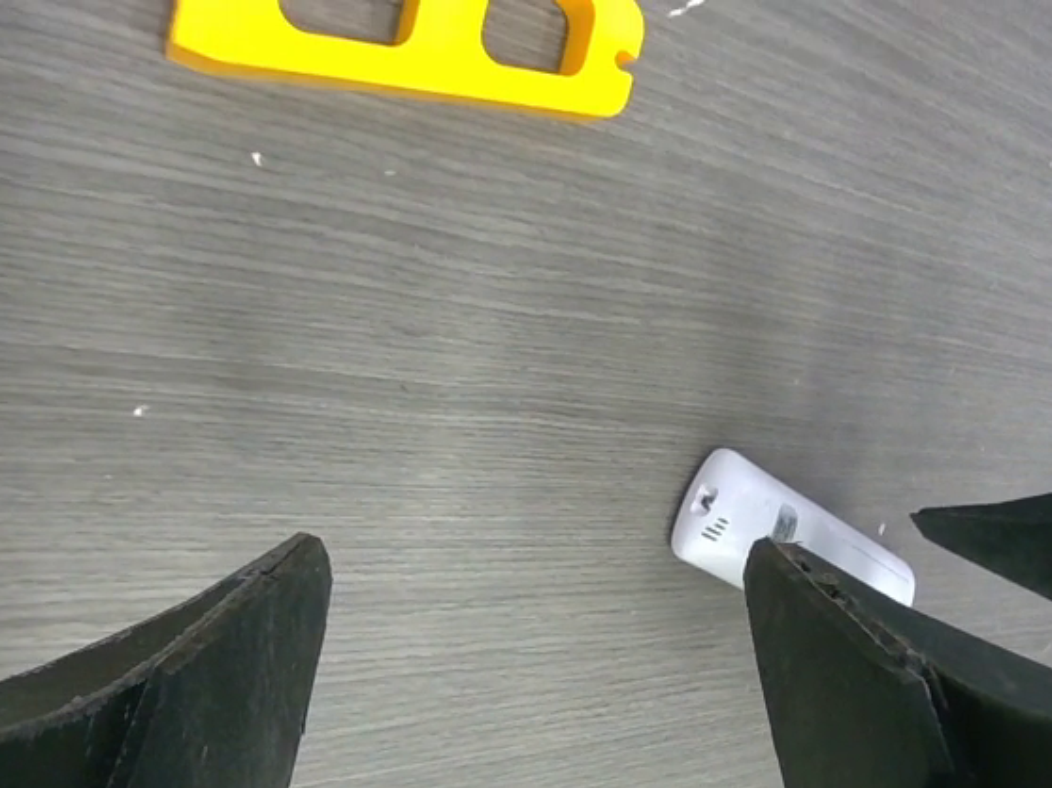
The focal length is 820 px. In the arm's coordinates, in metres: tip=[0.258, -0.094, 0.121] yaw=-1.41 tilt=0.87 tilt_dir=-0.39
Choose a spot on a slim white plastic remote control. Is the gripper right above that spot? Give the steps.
Slim white plastic remote control: at (745, 508)
Where the gripper would land: (355, 464)
Gap right in the image ~ 0.141 m
Gap up in the image ~ -0.027 m
Image right, in the arm's axes = (cos(yaw), sin(yaw)) = (cos(-1.41), sin(-1.41)) = (0.160, -0.987)
Image up, in the arm's axes = (-sin(yaw), cos(yaw)) = (0.987, 0.160)
Move = gap right * image right + gap up * image up = 0.141 * (0.160, -0.987) + (-0.027) * (0.987, 0.160) = (-0.004, -0.143) m
Target = tip + move = (0.258, -0.094) + (-0.004, -0.143) = (0.254, -0.237) m
Length of the move = sqrt((-0.004)**2 + (-0.143)**2) = 0.143 m
Lined up (within 0.02 m)? 0.143 >= 0.02, so no
